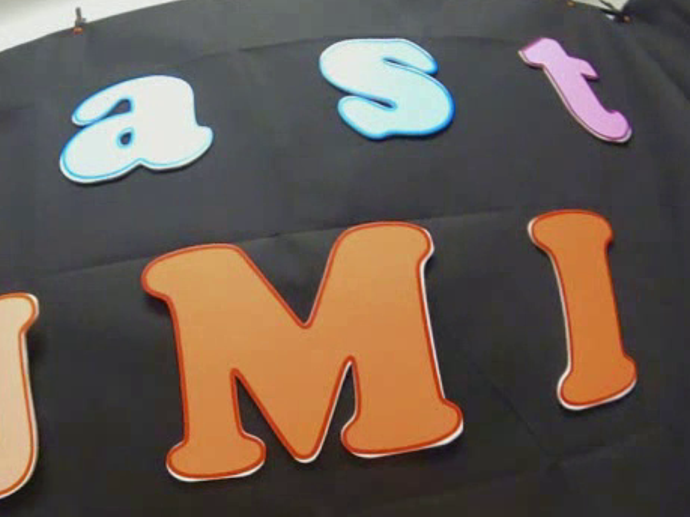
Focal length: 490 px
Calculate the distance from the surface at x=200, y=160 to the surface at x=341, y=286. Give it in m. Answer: about 0.139 m
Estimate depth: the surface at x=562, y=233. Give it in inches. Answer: about 12.9 in
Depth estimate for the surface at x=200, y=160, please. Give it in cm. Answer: about 32.0 cm
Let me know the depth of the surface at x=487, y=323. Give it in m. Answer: about 0.300 m
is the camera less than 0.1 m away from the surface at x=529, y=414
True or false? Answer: false
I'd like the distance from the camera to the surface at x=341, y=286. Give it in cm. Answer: about 29.2 cm
